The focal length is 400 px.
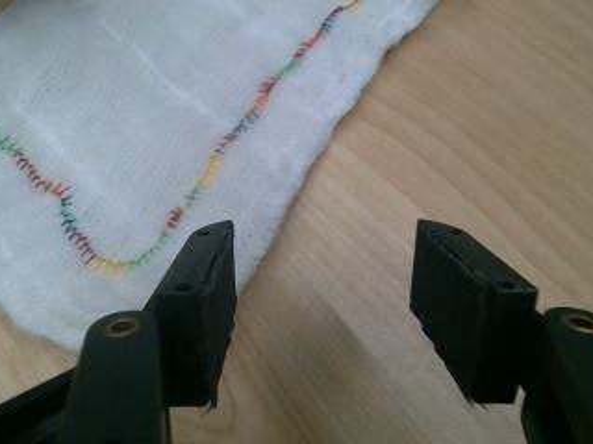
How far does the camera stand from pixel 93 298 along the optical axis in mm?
105

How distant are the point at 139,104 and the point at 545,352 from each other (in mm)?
146

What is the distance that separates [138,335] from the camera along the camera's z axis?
6.2 centimetres

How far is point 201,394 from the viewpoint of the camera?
0.07 metres

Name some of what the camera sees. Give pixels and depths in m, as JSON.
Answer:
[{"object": "cloth", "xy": [84, 121], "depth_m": 0.143}]

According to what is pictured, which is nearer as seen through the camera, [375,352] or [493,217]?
[375,352]

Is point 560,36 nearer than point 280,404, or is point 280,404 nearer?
point 280,404

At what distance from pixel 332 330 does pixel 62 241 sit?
8.9 centimetres

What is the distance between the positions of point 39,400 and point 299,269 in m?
0.09

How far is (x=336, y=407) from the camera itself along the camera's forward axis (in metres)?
0.12

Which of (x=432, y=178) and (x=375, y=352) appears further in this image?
(x=432, y=178)

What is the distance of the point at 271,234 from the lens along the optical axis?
0.14 m

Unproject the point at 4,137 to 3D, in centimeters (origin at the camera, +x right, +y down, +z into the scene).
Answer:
(-10.1, -2.9, 13.7)

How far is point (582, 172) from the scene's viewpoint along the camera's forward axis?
6.71 inches

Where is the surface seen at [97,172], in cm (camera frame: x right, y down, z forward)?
(-6.8, -1.7, 13.6)

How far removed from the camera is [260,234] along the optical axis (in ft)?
0.45

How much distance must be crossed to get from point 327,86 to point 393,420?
0.414 feet

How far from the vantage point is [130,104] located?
5.88 inches
